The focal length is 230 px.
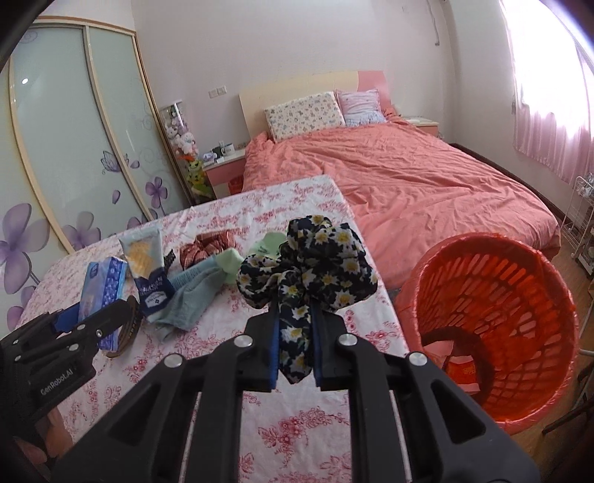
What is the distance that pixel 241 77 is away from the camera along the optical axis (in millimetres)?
1742

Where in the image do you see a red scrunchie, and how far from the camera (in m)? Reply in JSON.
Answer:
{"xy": [210, 245], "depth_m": 0.308}

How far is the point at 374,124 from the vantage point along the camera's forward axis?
5.828 ft

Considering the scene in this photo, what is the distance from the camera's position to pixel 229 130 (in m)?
2.038

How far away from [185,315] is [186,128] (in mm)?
2199

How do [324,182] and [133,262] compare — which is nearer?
[133,262]

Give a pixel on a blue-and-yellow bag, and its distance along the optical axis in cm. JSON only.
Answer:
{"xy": [147, 271], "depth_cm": 23.1}

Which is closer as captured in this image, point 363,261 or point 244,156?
point 363,261

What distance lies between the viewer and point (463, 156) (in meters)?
1.046

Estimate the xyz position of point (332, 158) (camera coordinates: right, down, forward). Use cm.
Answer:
(22.6, -52.2, 133.0)

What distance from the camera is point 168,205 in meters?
1.914

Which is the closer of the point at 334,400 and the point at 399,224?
the point at 334,400

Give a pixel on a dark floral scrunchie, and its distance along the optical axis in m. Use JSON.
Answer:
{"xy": [308, 275], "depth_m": 0.108}

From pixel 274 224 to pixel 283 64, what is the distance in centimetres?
216.3

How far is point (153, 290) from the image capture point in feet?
0.767

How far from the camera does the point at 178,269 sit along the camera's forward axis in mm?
330

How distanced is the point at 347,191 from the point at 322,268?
34.81 inches

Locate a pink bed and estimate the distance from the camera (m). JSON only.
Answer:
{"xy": [408, 178], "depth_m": 0.948}

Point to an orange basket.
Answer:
[498, 320]

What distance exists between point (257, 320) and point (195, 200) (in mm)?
2561

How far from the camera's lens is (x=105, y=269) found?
0.125 metres

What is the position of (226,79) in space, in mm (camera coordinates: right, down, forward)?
(-665, -1579, 1729)
